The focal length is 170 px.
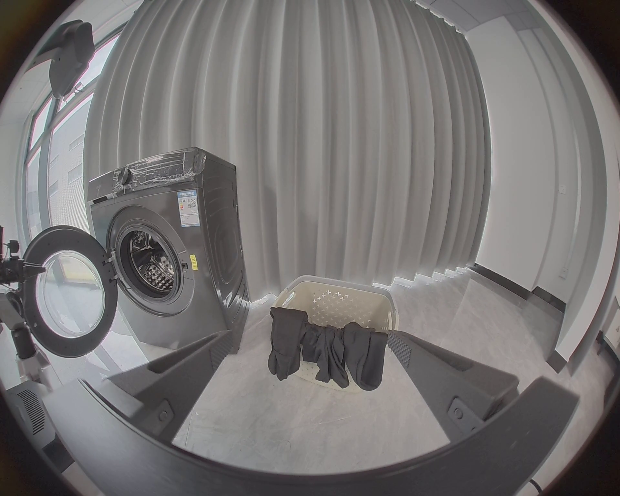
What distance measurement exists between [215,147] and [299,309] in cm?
93.3

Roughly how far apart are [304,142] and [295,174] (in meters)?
0.190

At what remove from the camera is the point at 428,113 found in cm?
81.8

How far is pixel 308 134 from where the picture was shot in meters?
0.807

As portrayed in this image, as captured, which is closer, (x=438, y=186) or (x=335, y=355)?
(x=335, y=355)

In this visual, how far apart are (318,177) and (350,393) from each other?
1.005m

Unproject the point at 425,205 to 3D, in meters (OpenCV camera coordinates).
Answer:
(0.830, -0.307, 1.049)

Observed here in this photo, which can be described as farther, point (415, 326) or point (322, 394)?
point (415, 326)

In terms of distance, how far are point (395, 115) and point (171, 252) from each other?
137.4 centimetres

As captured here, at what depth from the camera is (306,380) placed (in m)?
0.558

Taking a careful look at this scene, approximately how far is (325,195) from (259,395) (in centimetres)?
98.5

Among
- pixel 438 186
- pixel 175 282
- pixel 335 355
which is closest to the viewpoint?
pixel 335 355

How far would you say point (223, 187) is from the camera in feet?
2.037

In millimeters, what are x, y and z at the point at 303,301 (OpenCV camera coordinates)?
(-32, 227, 689)

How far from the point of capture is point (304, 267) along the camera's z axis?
1084mm

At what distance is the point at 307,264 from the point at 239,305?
1.578ft

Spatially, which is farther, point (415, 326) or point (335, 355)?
point (415, 326)

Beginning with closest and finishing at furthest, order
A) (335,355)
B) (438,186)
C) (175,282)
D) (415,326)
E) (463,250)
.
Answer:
(335,355) → (175,282) → (415,326) → (438,186) → (463,250)

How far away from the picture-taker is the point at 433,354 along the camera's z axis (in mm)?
61

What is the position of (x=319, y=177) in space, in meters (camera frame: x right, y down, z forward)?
(0.046, -0.378, 0.862)

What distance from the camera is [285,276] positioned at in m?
1.035

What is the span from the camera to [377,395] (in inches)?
18.84

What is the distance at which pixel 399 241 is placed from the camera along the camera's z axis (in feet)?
3.568
